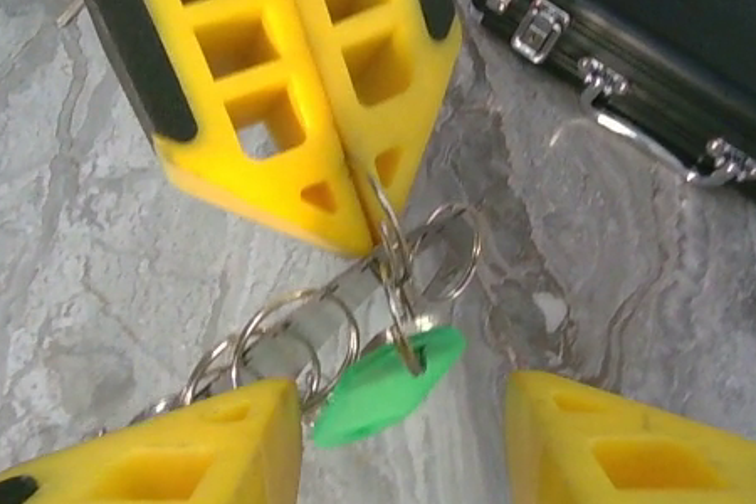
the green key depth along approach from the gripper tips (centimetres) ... 1.8
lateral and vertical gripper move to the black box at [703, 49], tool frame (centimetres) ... right by 18.8; down by 3.8
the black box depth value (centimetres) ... 40.0
